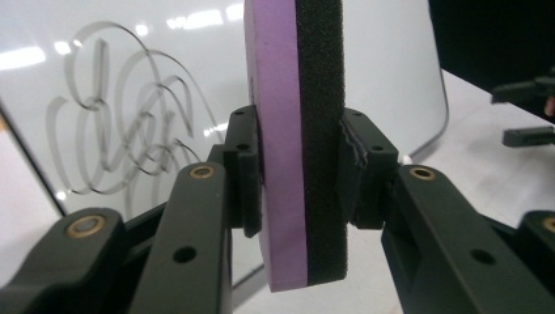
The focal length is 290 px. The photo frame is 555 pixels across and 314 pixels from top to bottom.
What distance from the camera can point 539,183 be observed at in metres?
0.35

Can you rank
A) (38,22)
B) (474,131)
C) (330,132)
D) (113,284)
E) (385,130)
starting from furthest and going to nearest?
(474,131) > (385,130) > (38,22) > (330,132) > (113,284)

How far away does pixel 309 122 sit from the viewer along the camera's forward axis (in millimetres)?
99

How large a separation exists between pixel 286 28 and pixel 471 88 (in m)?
0.53

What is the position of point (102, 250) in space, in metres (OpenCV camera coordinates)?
(-0.033, 0.018, 0.054)

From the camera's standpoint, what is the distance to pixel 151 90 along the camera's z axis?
0.17m

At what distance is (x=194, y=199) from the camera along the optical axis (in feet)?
0.22

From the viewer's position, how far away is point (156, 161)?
175 millimetres

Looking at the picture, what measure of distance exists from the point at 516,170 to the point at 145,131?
0.43m

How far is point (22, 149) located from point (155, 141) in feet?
0.20

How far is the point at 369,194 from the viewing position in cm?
8.4

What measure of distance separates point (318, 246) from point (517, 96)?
1.277 feet

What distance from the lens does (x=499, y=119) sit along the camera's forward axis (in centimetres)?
43.9

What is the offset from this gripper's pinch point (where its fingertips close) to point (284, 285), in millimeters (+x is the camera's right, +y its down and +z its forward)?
(-2, 55, 3)

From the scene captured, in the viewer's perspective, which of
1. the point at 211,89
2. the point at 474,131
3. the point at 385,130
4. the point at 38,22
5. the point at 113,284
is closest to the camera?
the point at 113,284

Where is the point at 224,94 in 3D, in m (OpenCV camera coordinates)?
(-0.037, -0.043, 0.197)

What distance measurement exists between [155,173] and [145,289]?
140mm

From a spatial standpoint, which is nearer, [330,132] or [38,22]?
[330,132]

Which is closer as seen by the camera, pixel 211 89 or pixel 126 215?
pixel 126 215

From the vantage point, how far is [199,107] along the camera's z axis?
18.8 cm

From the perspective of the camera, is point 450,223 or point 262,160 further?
point 262,160

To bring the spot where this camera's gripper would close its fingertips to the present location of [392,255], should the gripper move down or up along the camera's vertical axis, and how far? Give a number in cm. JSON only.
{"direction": "down", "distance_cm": 3.3}

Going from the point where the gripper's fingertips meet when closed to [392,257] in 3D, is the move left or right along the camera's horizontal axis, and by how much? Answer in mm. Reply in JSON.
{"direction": "right", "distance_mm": 28}

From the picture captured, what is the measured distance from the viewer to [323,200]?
0.342ft

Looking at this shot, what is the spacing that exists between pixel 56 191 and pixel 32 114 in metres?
0.04

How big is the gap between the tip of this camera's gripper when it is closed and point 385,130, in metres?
0.21

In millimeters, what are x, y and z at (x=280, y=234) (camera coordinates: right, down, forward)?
(1, 29, 105)
